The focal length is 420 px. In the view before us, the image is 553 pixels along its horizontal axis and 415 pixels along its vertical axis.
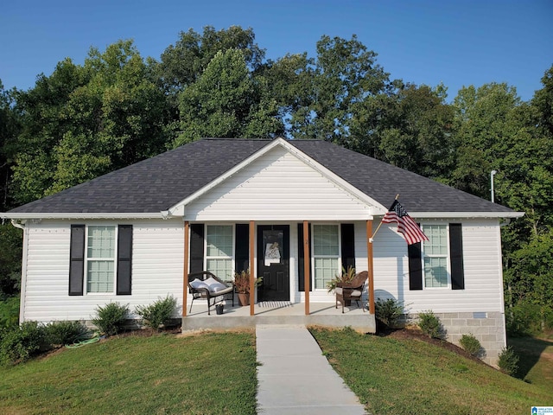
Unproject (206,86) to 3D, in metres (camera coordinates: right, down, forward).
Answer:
(-4.09, -7.00, 24.48)

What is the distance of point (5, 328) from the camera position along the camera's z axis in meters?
10.6

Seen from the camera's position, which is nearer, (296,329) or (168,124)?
(296,329)

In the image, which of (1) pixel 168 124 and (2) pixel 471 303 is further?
(1) pixel 168 124

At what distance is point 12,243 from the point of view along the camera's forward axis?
56.4 feet

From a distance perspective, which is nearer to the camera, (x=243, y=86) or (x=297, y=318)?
(x=297, y=318)

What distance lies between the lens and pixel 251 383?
21.1 ft

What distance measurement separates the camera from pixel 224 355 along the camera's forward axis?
798 centimetres

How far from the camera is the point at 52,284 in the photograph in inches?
436

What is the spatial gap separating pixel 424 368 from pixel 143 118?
2167 centimetres

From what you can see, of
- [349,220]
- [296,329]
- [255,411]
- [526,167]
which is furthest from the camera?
[526,167]

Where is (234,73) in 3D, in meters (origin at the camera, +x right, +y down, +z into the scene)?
(-2.44, -7.78, 24.59)

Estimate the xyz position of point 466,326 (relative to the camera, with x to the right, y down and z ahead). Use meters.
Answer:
(5.30, 3.32, 11.78)

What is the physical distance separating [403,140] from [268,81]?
384 inches

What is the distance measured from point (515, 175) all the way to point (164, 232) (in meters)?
20.0

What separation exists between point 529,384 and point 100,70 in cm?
2763

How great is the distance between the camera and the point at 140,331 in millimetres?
10977

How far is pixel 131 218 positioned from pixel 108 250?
107 cm

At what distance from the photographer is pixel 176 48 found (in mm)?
30578

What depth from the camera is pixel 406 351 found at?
9.02m

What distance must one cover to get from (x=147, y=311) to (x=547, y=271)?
1941 centimetres

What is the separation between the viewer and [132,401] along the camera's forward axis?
19.8 ft

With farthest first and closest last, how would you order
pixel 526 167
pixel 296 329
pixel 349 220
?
1. pixel 526 167
2. pixel 349 220
3. pixel 296 329
